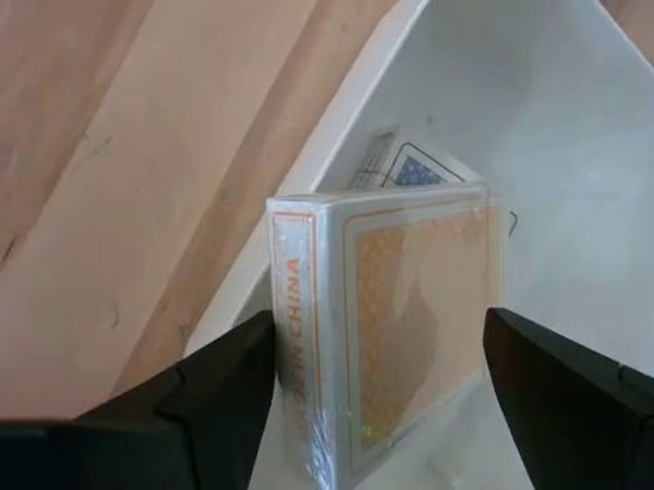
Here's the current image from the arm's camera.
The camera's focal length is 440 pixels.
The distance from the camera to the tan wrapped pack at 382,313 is ten centimetres.
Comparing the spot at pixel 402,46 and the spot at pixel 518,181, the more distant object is the spot at pixel 518,181.
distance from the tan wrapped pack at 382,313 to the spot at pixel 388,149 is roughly seven centimetres
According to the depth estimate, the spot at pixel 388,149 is fifteen centimetres from the camera.
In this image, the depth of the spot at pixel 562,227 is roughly nineteen centimetres.
